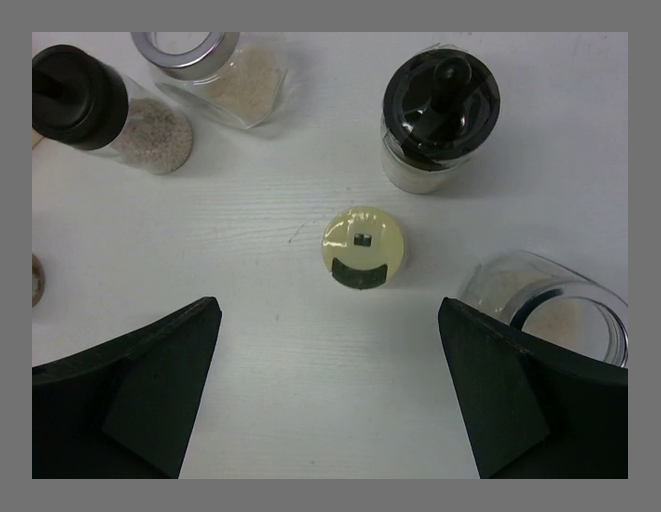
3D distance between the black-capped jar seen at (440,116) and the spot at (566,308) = 7.7 inches
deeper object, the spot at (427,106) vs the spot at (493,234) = the spot at (493,234)
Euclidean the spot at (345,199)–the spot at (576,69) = 8.1 inches
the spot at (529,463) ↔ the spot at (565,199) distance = 10.4 inches
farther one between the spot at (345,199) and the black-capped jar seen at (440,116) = the spot at (345,199)
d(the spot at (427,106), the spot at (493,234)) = 5.7 inches
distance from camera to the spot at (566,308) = 11.2 inches
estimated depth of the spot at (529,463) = 3.2 inches
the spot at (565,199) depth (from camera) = 11.2 inches
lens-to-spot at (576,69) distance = 11.2 inches
